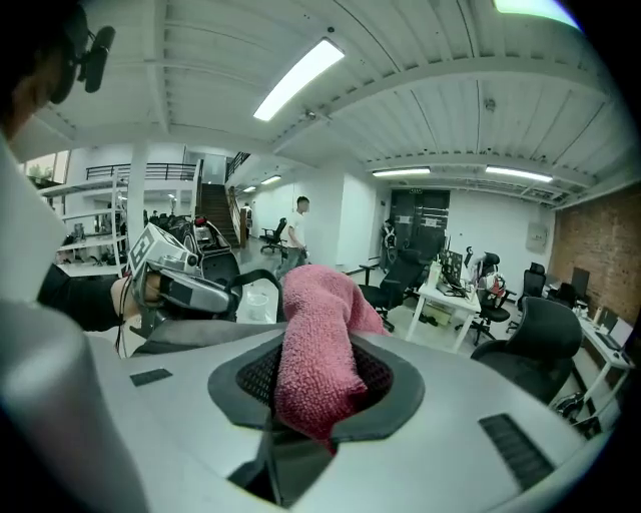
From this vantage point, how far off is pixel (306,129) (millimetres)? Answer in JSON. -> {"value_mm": 1962}
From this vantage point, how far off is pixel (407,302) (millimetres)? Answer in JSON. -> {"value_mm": 2570}
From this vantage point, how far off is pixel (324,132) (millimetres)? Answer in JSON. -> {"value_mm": 2302}
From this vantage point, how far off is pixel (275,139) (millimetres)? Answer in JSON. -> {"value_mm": 2634}
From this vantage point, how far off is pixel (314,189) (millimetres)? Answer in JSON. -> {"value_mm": 3789}
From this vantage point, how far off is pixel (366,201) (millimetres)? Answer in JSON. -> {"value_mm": 3810}
